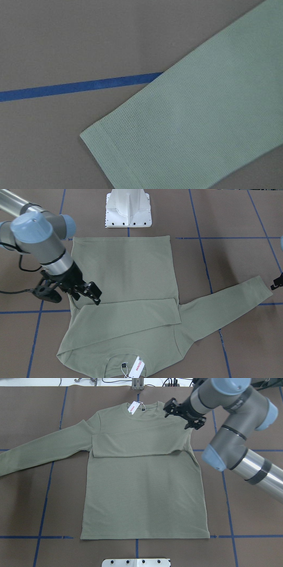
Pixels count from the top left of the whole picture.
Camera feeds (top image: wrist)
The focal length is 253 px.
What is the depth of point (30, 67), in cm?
22.6
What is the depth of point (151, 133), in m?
0.23
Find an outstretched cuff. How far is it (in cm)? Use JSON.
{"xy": [200, 133], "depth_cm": 23.9}
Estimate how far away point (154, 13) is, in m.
0.24
